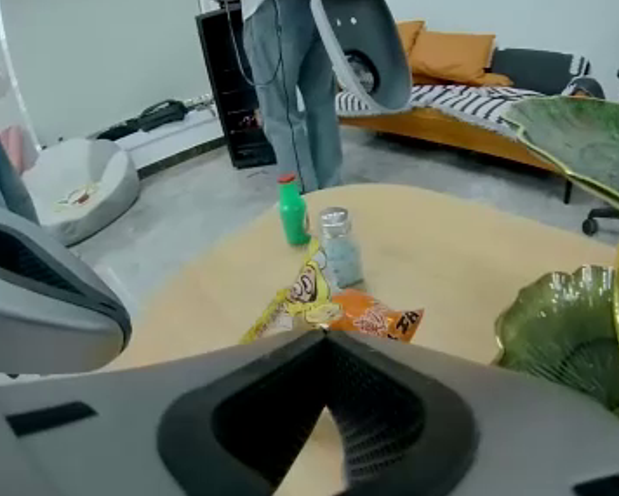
<question>Which one is farther, camera-wise: the green bottle at (292, 214) or the point at (195, 6)?</question>
<answer>The point at (195, 6).</answer>
<question>dist the green bottle at (292, 214) to the small jar at (338, 248)?</question>
<answer>9.5 cm.</answer>
<question>Find the distance between the point at (195, 6) and the point at (499, 13).</question>
<answer>260.0 cm.</answer>
